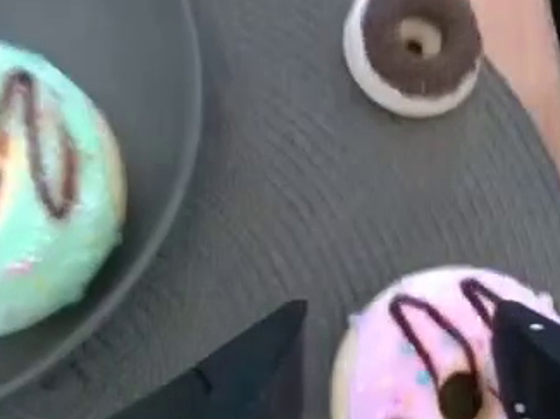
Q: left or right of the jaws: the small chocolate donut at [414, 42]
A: From what I can see, right.
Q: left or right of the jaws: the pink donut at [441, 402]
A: From what I can see, right.
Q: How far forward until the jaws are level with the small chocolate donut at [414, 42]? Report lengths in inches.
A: Something like 4.1 inches.
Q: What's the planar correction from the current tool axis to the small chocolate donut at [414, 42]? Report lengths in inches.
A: Shift 0.4 inches right and 2.0 inches up.
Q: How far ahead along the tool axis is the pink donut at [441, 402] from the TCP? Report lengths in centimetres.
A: 3.7 centimetres from the fingertips.
